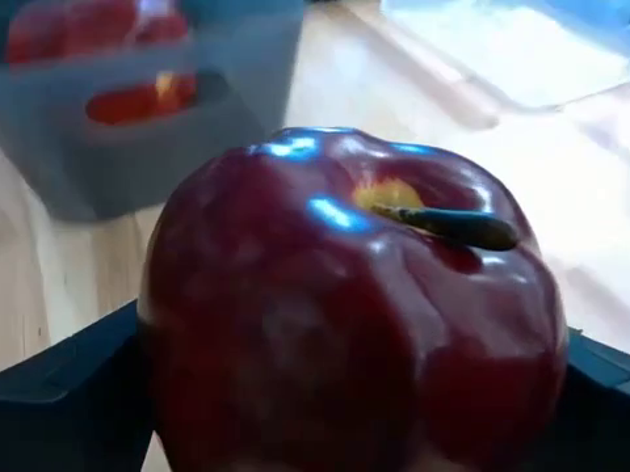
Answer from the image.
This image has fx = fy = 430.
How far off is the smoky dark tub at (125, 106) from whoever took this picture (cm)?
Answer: 15.5 centimetres
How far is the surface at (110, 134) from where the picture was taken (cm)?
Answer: 16.0 centimetres
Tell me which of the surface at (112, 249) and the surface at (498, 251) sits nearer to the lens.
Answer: the surface at (498, 251)
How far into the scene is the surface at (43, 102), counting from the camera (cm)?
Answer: 13.8 centimetres
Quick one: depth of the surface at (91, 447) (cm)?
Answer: 6.1 centimetres
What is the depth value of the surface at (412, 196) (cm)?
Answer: 7.0 centimetres
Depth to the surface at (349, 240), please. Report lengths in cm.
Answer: 5.9 centimetres
